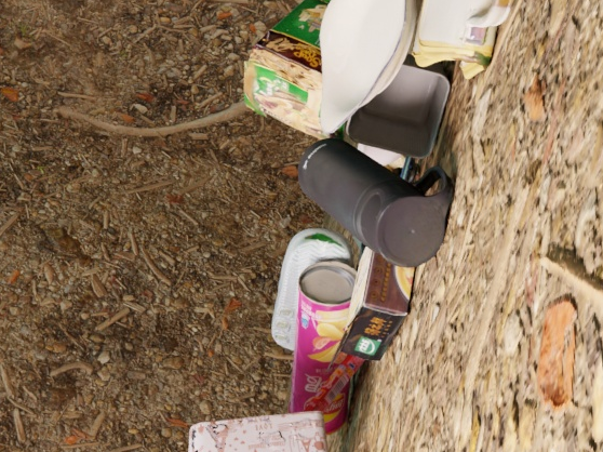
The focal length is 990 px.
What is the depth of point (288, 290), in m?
1.15
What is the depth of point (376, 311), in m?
0.92
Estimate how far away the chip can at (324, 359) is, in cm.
111.6
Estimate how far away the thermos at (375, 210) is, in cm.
89.5
